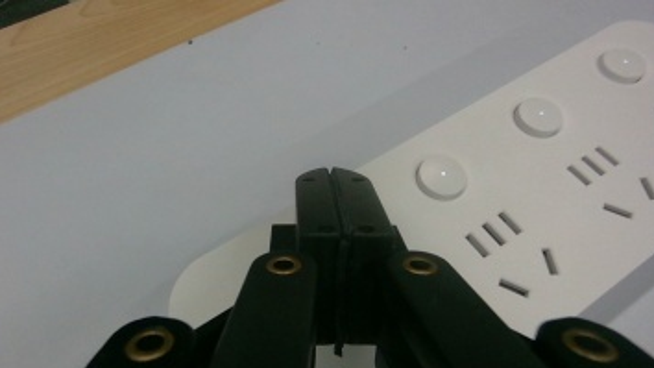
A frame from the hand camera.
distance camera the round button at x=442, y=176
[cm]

~11.9 centimetres

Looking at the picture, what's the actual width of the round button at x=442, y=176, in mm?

~15 millimetres

